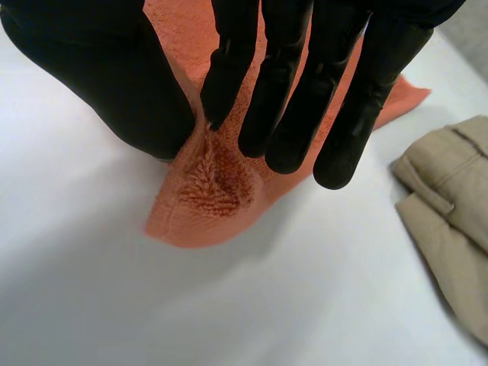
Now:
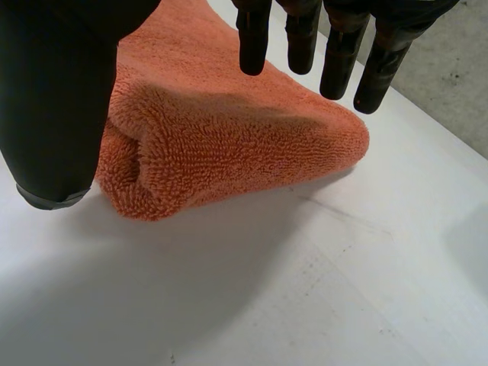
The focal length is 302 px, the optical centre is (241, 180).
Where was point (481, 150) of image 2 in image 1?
[479, 68]
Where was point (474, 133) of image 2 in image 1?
[477, 49]
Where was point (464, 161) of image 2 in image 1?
[447, 72]
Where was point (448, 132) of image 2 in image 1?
[449, 46]
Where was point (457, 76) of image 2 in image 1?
out of view
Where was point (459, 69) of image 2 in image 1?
out of view
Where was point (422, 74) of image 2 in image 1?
out of view
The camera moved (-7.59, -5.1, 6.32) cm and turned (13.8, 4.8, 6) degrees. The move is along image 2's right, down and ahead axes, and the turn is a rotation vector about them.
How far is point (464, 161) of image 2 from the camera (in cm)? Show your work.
Match in image 1: (447, 72)
Lens distortion: small
Without the rotation = (447, 72) rotated by (-13.8, -4.8, -6) degrees = (394, 135)
Parallax in x = 394 - 464 = -70 px
Pixels from centre = 394 - 241 = 153 px
Depth = (focal length * move right - pixels from centre * move ahead) / parallax = (302 * (-7.59) - 153 * 6.32) / (-70) = (-2292.18 - 966.96) / (-70) = -3259.14 / (-70) = 46.6 cm
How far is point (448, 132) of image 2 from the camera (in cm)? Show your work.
Match in image 1: (449, 46)
Lens distortion: small
Without the rotation = (449, 46) rotated by (-13.8, -4.8, -6) degrees = (390, 113)
Parallax in x = 390 - 448 = -58 px
Pixels from centre = 390 - 241 = 149 px
Depth = (focal length * move right - pixels from centre * move ahead) / parallax = (302 * (-7.59) - 149 * 6.32) / (-58) = (-2292.18 - 941.68) / (-58) = -3233.86 / (-58) = 55.8 cm
